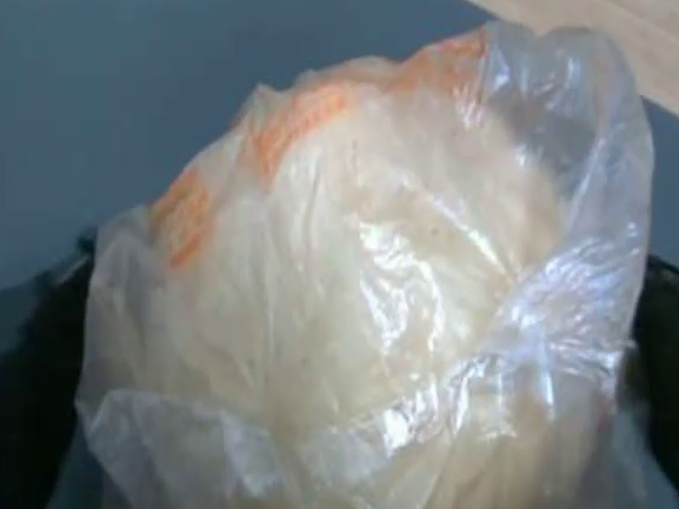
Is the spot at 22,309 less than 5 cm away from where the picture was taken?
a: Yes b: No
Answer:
b
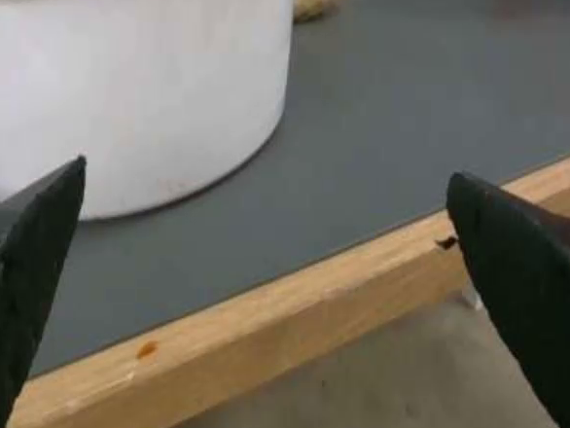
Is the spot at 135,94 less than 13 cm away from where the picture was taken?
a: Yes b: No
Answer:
b
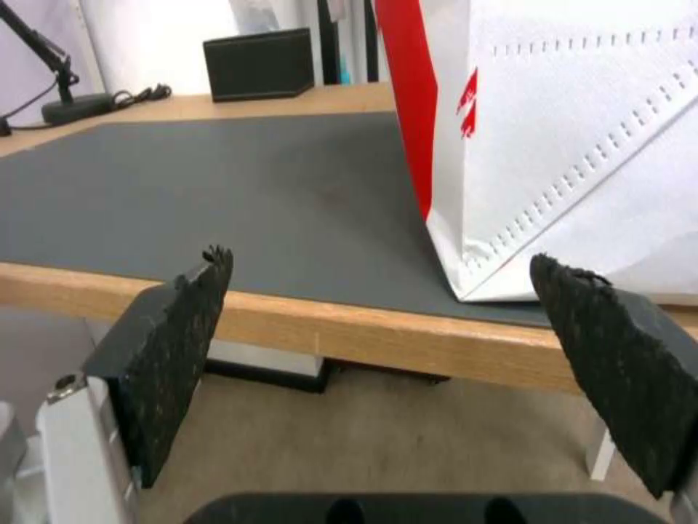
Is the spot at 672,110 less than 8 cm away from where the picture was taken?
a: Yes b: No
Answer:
b
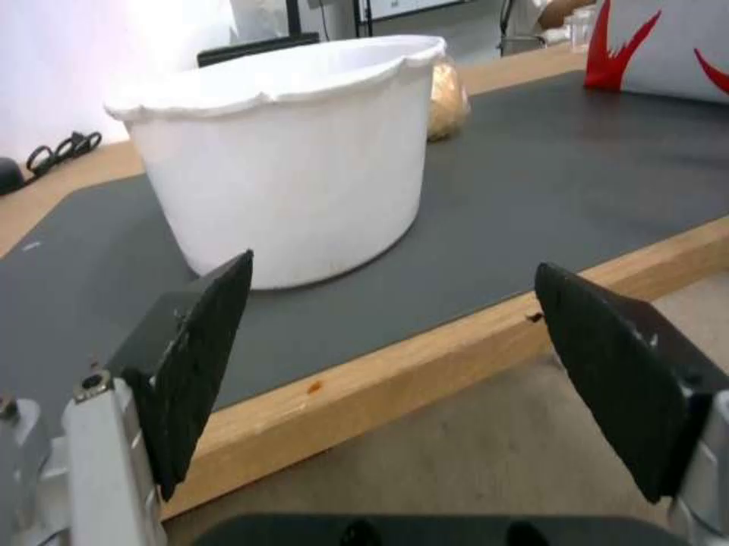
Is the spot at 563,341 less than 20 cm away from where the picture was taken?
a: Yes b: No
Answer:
a
